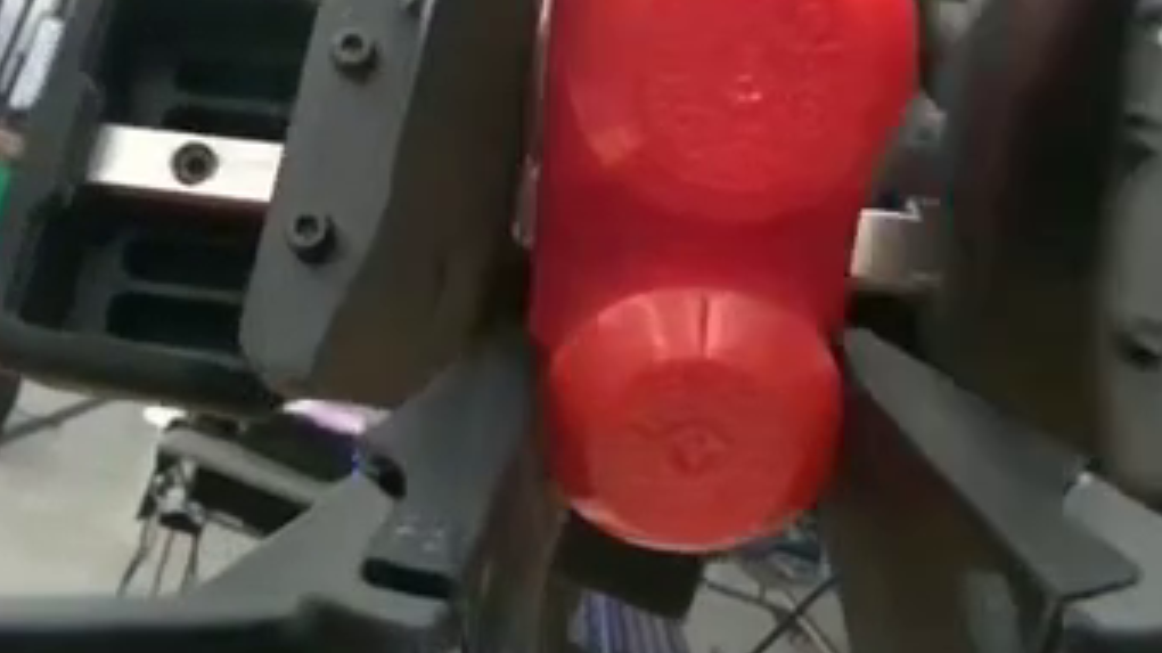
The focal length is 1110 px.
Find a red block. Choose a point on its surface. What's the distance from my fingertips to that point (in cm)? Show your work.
Where the fingertips would meet: pixel (682, 400), depth ≈ 11.0 cm
Red block: pixel (715, 165), depth ≈ 9.1 cm
Forward = object depth − fingertip depth = 9.1 − 11.0 = -1.9 cm
Right of the fingertips ≈ 0.1 cm
Down from the fingertips ≈ -2.2 cm
Total distance = √(forward² + right² + down²) = √((-1.9)² + 0.1² + (-2.2)²) = 2.9 cm
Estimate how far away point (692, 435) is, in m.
0.093
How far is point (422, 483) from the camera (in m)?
0.074
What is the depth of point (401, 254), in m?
0.108
